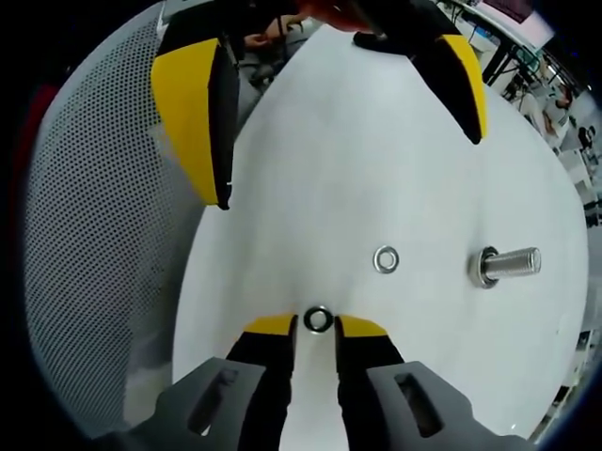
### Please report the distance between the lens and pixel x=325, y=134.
Around 154 millimetres.

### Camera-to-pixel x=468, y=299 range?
Around 120 millimetres.

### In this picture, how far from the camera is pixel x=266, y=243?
Around 134 millimetres.

